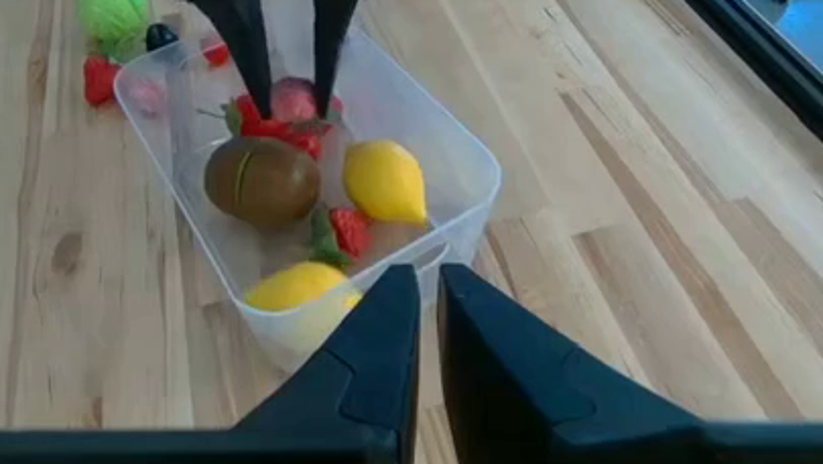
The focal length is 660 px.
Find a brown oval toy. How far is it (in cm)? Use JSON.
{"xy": [261, 176], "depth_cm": 35.5}
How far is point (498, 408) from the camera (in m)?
0.07
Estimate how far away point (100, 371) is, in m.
0.34
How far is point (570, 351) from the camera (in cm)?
7.4
